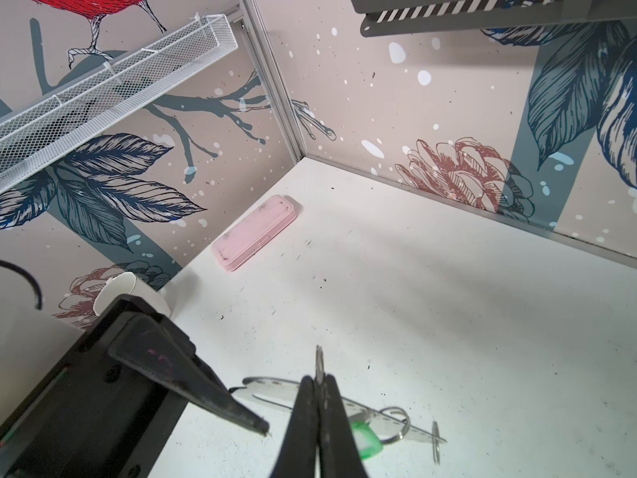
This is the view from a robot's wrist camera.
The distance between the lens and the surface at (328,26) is fifty centimetres.
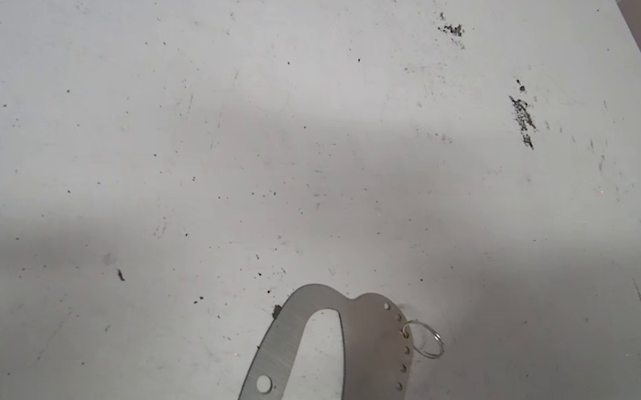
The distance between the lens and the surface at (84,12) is twenty-four centimetres.
